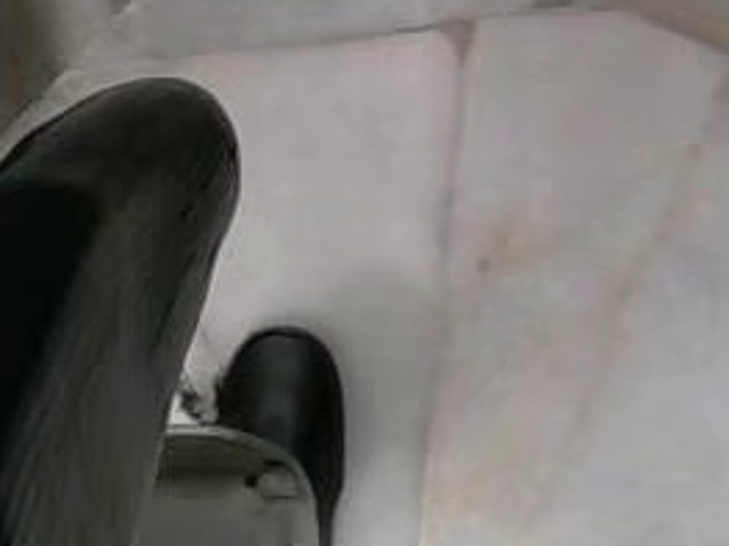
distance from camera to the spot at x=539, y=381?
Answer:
0.646 m
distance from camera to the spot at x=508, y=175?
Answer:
0.637 m
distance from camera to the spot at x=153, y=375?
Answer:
0.083 m
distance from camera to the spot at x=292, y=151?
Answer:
0.649 m
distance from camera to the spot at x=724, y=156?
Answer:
0.624 m
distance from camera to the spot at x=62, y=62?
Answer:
0.659 m
